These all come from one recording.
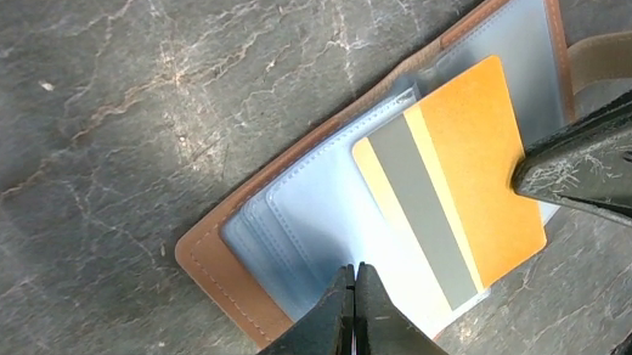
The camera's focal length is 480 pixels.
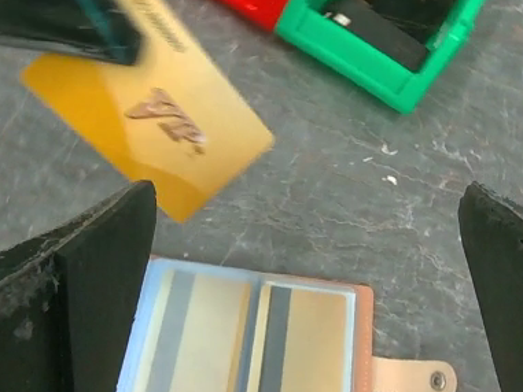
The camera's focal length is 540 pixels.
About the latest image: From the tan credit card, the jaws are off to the right as seen in the photo.
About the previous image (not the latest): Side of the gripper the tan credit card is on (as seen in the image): right
